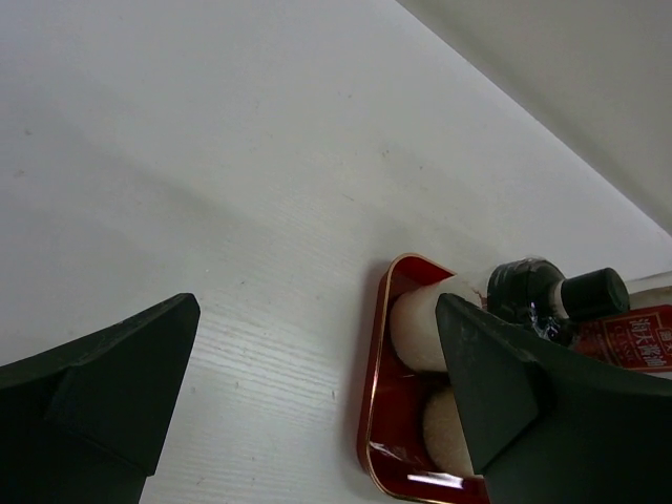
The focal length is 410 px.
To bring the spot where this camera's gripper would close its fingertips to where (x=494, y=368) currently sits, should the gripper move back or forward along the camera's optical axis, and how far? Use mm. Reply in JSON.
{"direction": "back", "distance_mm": 51}

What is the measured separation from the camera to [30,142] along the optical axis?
21.5 centimetres

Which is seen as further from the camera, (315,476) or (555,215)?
(555,215)

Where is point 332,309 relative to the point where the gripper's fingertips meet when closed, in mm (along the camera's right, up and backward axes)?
(8, -19, -136)

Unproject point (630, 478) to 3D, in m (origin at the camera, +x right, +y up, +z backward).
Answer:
(0.043, -0.032, -0.058)

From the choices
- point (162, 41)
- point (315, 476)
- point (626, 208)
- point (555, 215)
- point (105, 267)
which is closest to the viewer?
point (105, 267)

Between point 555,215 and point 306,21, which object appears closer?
point 306,21

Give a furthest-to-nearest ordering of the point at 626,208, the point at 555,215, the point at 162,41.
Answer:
the point at 626,208, the point at 555,215, the point at 162,41

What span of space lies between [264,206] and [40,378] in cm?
21.4

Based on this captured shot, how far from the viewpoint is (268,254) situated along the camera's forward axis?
0.888ft

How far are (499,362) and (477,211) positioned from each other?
0.340m

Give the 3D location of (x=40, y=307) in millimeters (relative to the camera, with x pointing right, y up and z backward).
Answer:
(-140, -24, -197)

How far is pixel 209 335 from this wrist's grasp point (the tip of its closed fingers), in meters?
0.111

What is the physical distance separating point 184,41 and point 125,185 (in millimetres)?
121

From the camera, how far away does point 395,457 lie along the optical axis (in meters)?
0.275

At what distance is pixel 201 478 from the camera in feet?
0.697

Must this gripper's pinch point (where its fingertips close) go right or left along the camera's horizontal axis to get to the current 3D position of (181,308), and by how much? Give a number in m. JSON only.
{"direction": "left", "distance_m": 0.044}

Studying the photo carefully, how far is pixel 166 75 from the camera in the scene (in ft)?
0.883

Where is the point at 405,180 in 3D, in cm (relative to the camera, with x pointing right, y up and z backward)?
(6.9, 6.9, -36.5)

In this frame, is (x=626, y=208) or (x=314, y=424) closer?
(x=314, y=424)

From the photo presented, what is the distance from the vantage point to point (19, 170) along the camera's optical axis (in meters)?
0.209

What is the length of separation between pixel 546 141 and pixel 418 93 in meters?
0.235

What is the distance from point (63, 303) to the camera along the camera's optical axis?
0.663 feet

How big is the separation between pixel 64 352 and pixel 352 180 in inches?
10.46

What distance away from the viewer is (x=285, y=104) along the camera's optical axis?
316mm

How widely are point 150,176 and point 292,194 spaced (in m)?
0.095

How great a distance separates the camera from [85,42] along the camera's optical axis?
0.247 meters
